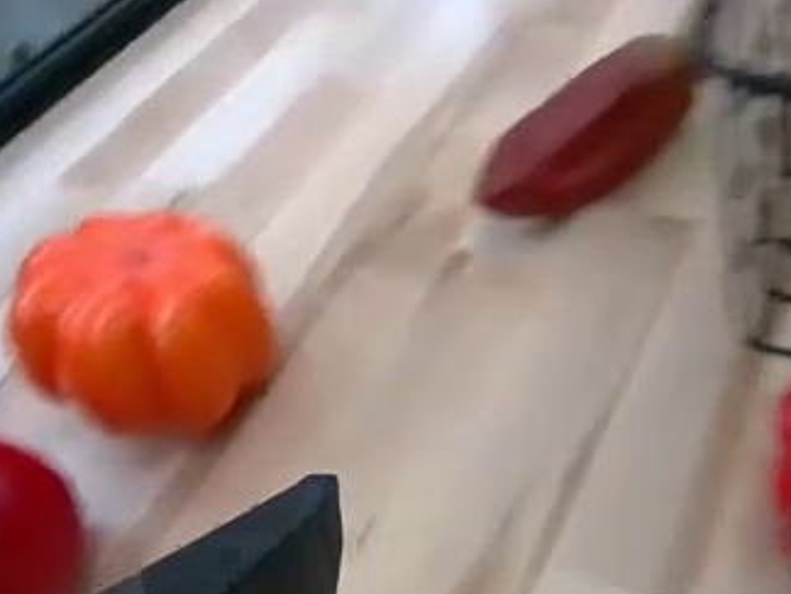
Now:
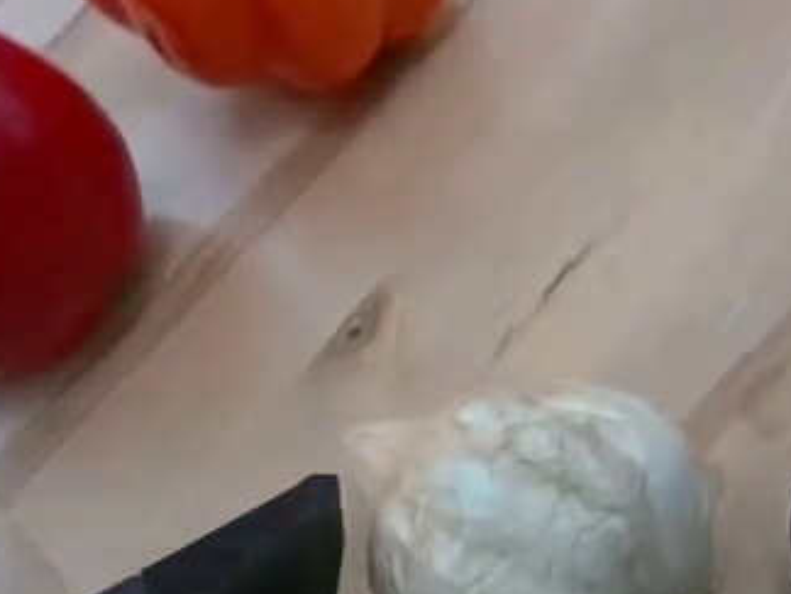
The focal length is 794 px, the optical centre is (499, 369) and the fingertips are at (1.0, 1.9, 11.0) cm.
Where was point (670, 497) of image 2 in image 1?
out of view
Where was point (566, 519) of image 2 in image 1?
out of view
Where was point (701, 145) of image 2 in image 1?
[439, 442]
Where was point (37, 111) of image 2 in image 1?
[20, 484]
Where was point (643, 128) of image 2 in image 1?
[405, 432]
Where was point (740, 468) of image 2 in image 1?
out of view
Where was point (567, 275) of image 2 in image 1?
[367, 533]
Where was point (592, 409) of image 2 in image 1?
out of view
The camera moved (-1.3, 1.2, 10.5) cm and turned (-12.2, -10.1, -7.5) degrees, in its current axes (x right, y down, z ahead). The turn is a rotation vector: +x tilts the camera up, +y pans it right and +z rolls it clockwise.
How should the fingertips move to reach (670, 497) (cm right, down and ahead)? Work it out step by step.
Same point in image 1: out of view, so can't triangulate
Depth by eye ≈ 9.1 cm
Right of the camera = (x − centre x) × depth / focal length = (670 − 499) × 9.1 / 794 = 2.0 cm
Down from the camera = (y − centre y) × depth / focal length = (497 − 369) × 9.1 / 794 = 1.5 cm
From the fingertips = (right, down, depth) − fingertips = (2.0, 1.5, 9.1) − (1.0, 1.9, 11.0) = (1.0, -0.4, -1.9) cm
Between the fingers? maybe
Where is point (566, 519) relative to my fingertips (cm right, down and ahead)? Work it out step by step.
Same point in image 1: out of view, so can't triangulate
Depth by eye ≈ 8.7 cm
Right of the camera = (x − centre x) × depth / focal length = (566 − 499) × 8.7 / 794 = 0.7 cm
Down from the camera = (y − centre y) × depth / focal length = (519 − 369) × 8.7 / 794 = 1.6 cm
From the fingertips = (right, down, depth) − fingertips = (0.7, 1.6, 8.7) − (1.0, 1.9, 11.0) = (-0.3, -0.3, -2.3) cm
Between the fingers? maybe
